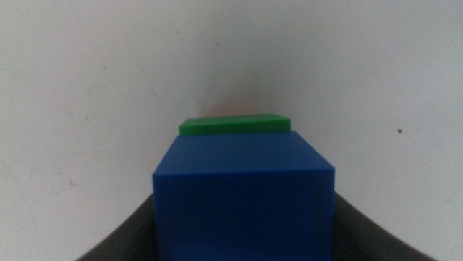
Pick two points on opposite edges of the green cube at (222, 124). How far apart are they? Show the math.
Actual size ≈ 7.4 cm
Endpoints: (179, 126), (290, 122)
Size in pixels = √((290 − 179)² + (126 − 122)²) = 111 px
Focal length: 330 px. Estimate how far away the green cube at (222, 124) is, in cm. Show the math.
Depth = focal length × actual size ÷ size in pixels = 330 × 7.4 ÷ 111 = 22.0 cm
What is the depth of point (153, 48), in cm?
23.2
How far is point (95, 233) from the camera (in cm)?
24.9
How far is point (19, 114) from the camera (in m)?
0.237
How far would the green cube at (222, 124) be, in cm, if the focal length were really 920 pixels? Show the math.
Depth = focal length × actual size ÷ size in pixels = 920 × 7.4 ÷ 111 = 61.3 cm
